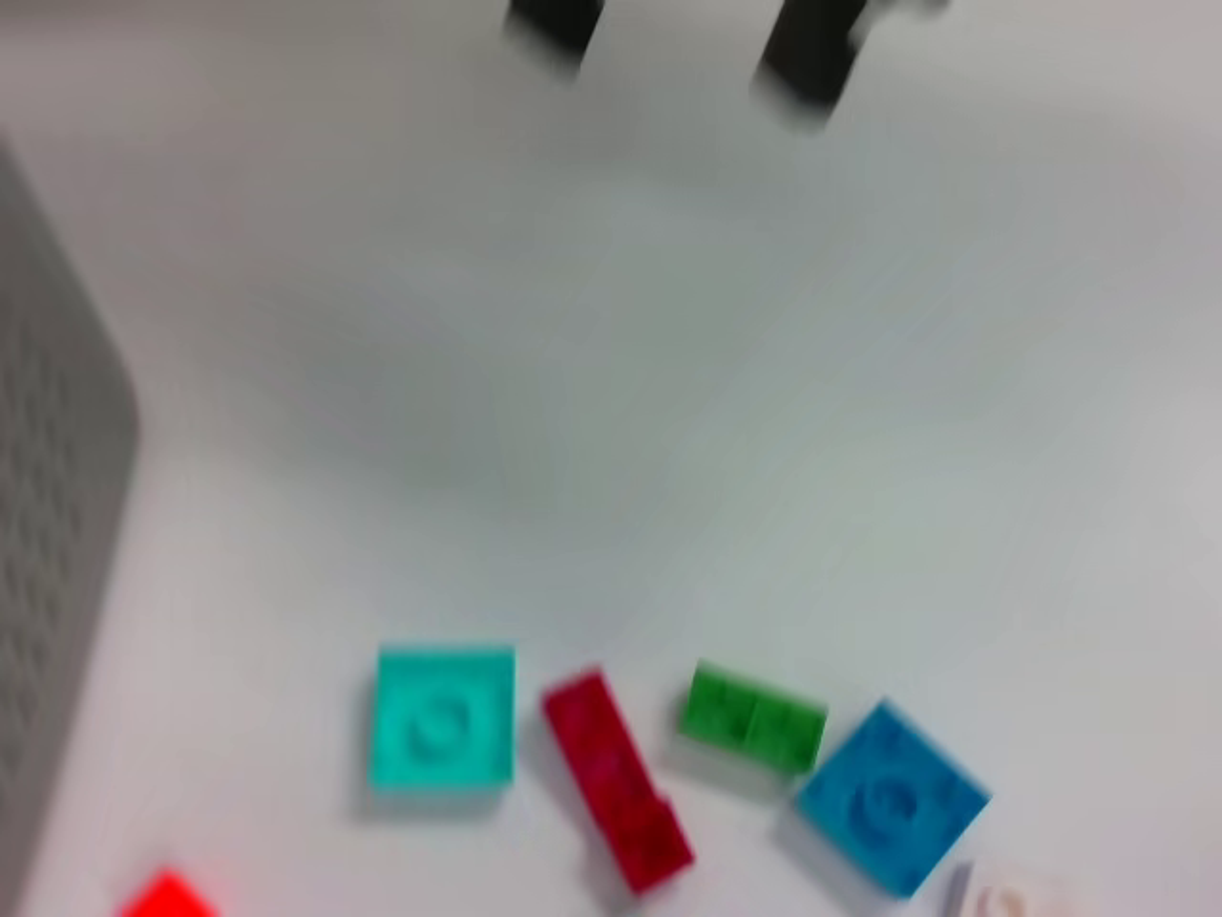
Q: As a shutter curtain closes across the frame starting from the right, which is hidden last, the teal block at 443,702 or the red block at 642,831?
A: the teal block
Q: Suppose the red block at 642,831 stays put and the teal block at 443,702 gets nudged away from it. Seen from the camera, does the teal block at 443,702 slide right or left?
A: left
